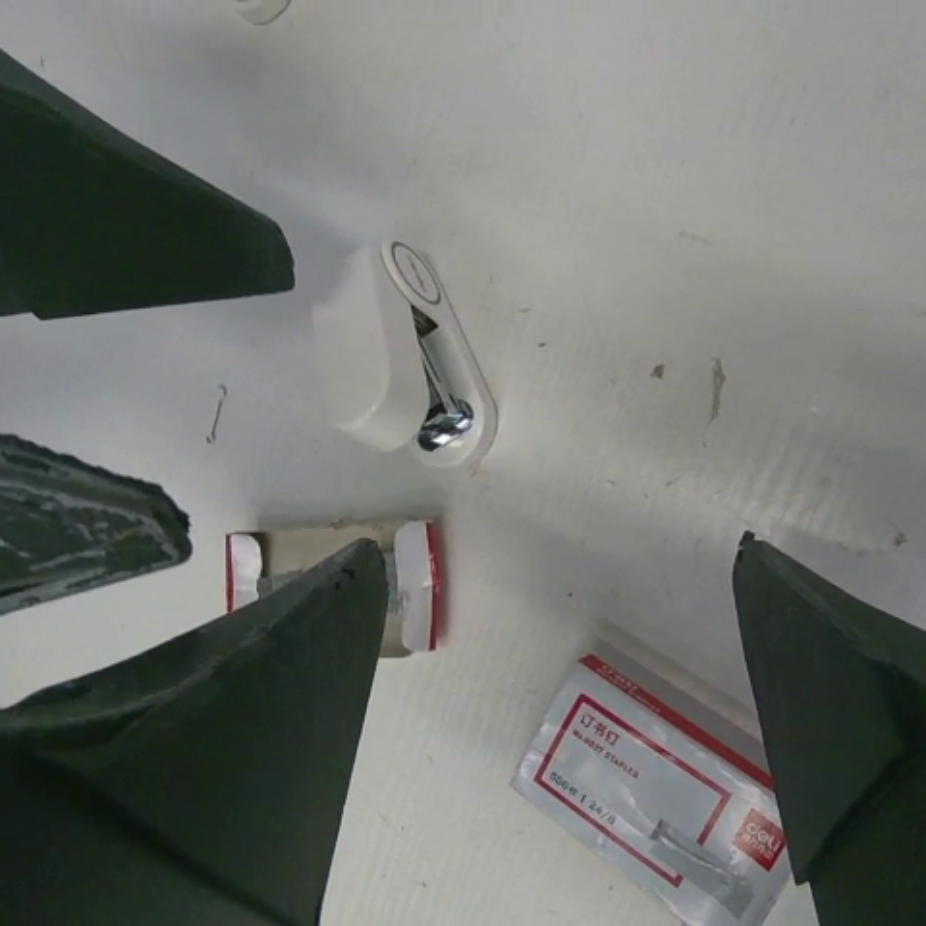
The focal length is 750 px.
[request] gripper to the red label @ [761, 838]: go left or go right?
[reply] right
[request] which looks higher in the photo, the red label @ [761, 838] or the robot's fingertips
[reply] the robot's fingertips
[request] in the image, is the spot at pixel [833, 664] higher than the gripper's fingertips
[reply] no
